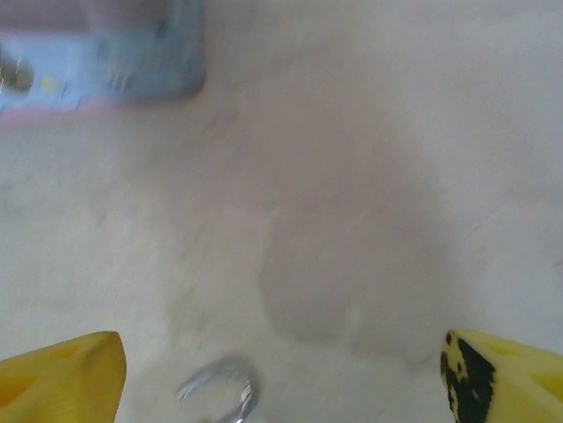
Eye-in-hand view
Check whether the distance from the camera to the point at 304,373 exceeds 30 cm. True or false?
False
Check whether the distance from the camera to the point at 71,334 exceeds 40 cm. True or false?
False
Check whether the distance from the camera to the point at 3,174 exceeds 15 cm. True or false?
True
